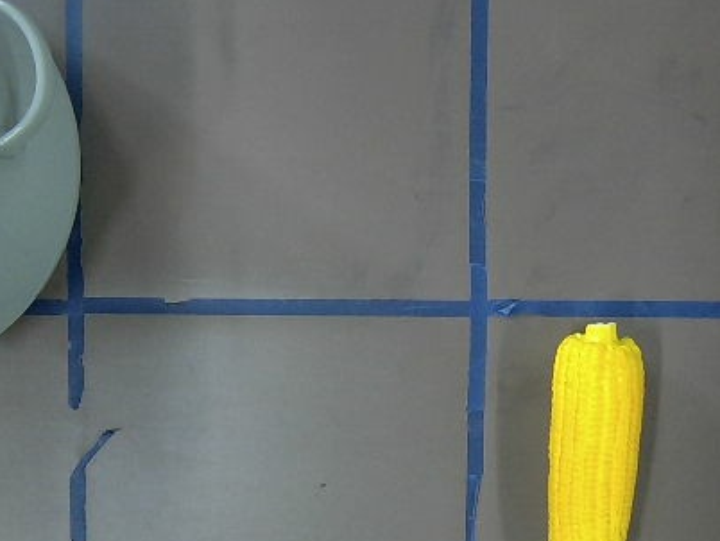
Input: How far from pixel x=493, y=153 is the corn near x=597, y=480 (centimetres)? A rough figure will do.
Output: About 20 cm.
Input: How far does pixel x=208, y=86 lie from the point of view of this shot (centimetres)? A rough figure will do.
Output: About 51 cm.
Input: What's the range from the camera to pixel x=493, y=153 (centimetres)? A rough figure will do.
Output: About 49 cm.
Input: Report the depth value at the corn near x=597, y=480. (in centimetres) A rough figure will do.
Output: About 45 cm.
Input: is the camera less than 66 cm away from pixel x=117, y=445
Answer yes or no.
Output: Yes.
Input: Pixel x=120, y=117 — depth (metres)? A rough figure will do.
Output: About 0.51 m.
